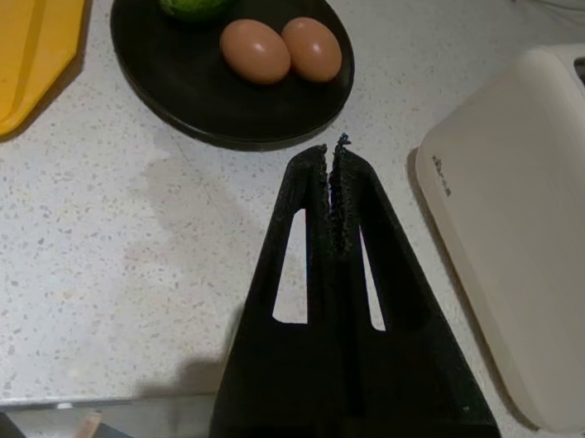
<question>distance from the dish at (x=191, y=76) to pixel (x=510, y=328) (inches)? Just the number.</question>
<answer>11.6</answer>
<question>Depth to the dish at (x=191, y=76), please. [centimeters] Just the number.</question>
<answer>40.9</answer>
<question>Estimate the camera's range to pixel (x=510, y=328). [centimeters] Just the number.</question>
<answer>36.7</answer>
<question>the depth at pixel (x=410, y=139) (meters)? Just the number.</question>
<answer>0.471</answer>
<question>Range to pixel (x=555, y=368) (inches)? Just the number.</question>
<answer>13.4</answer>
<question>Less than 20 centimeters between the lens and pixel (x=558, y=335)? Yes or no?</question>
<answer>No</answer>
